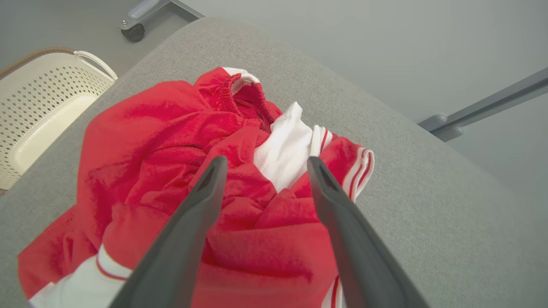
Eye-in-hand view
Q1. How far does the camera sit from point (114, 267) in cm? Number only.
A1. 11.4

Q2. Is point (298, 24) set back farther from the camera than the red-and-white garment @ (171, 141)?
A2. Yes

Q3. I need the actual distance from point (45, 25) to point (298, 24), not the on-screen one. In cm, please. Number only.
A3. 81.4

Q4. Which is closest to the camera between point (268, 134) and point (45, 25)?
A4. point (268, 134)

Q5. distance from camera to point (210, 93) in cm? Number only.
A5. 21.6

